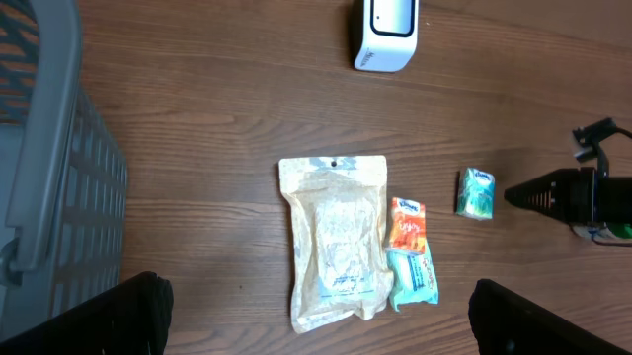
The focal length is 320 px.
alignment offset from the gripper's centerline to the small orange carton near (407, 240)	right 12.3 centimetres; down 19.5 centimetres
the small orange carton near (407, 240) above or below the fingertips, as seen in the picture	above
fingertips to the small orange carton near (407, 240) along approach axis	28.5 centimetres
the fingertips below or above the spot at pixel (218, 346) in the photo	above
